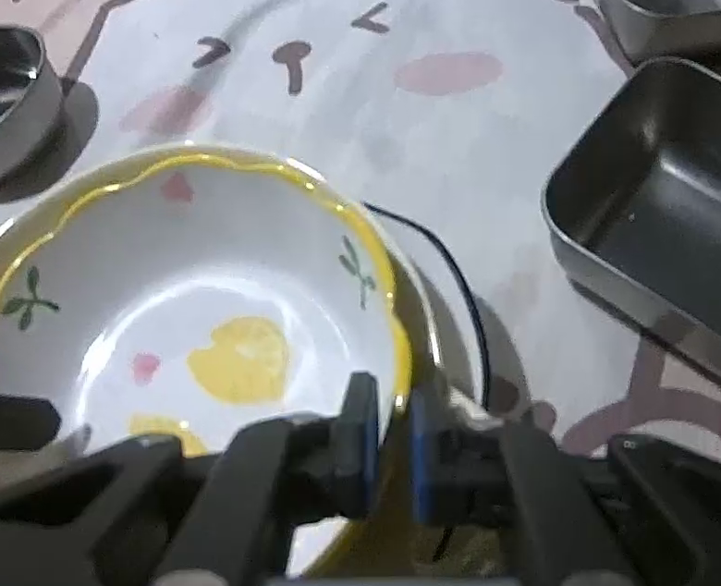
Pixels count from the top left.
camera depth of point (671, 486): 7.4 cm.
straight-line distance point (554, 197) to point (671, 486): 16.8 cm.
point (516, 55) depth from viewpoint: 31.6 cm.
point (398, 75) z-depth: 31.8 cm.
